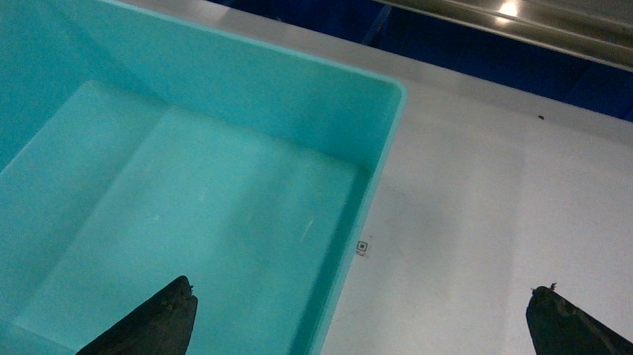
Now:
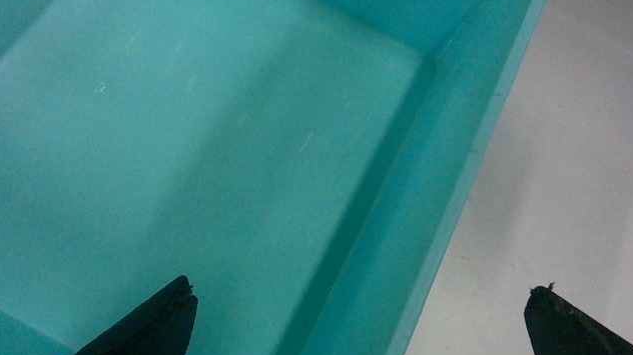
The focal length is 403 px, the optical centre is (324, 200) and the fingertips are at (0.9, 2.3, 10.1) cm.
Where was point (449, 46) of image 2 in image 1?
[373, 159]
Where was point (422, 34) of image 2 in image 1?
[356, 154]
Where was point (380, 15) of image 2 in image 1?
[330, 147]
